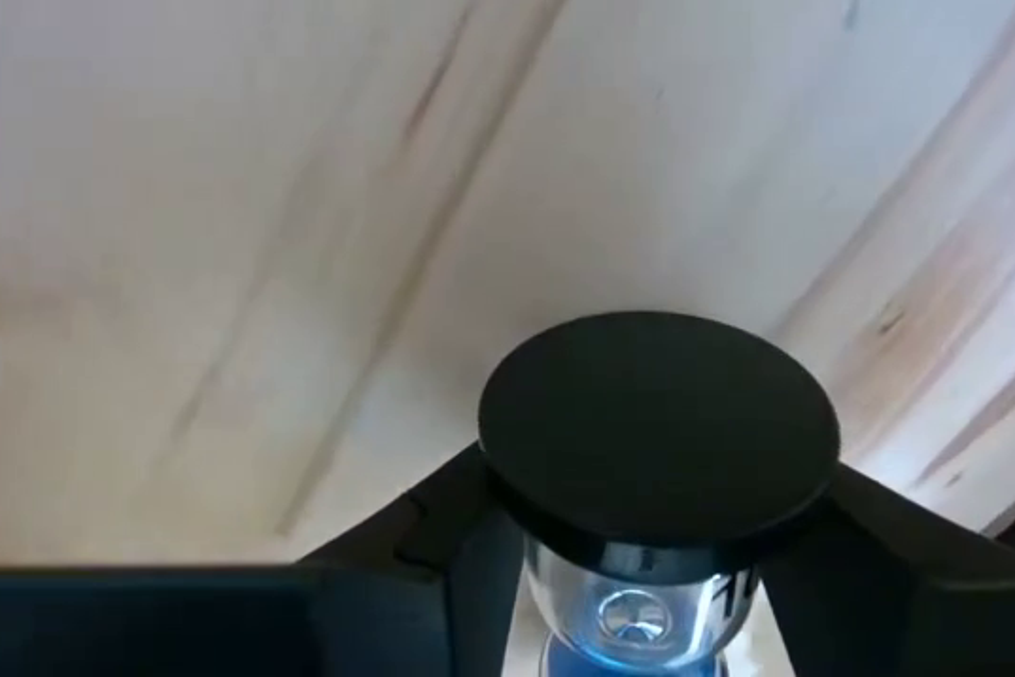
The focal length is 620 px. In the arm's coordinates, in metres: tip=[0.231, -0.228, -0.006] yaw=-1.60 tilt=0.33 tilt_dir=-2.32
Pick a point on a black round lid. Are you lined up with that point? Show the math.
Black round lid: at (662, 439)
Where the gripper would land: (636, 445)
Offset right in the image ≈ -0.005 m, after correcting for the viewing angle (in raw pixels, the point is right of the landing spot)
Offset up in the image ≈ 0.020 m
Image right, in the arm's axes = (cos(yaw), sin(yaw)) = (cos(-1.60), sin(-1.60)) = (-0.029, -1.000)
Image up, in the arm's axes = (-sin(yaw), cos(yaw)) = (1.000, -0.029)
Move = offset right × image right + offset up × image up = -0.005 × (-0.029, -1.000) + 0.020 × (1.000, -0.029) = (0.020, 0.004) m
Target = tip + move = (0.231, -0.228) + (0.020, 0.004) = (0.251, -0.224) m
Distance to move = √(0.020² + 0.004²) = 0.02040 m
Lined up (within 0.02 m)? 0.02040 ≥ 0.02, so no
